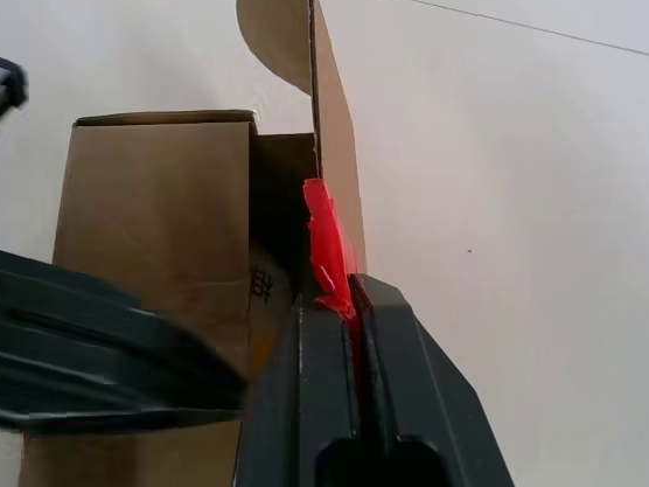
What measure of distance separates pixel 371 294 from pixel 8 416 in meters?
0.071

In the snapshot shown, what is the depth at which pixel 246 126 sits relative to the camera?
141 mm

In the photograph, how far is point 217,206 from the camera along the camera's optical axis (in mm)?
133

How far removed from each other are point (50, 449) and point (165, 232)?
6.0 centimetres

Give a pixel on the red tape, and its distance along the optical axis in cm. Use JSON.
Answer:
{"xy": [325, 243], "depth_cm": 8.2}

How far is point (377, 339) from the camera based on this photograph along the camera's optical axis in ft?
0.218

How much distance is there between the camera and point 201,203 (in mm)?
133

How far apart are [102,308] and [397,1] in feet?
0.933

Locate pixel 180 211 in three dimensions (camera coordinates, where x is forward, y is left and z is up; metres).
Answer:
(0.132, 0.042, 0.009)

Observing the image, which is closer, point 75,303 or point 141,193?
point 75,303

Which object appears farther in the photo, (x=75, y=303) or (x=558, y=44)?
(x=558, y=44)

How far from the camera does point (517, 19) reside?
0.298m

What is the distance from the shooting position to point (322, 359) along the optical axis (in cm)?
6.3

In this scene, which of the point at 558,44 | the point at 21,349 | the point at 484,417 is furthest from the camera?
the point at 558,44

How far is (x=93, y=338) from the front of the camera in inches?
3.61

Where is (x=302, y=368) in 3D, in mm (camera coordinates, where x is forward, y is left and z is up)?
(62, 3, -17)

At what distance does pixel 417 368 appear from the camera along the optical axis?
0.063 meters
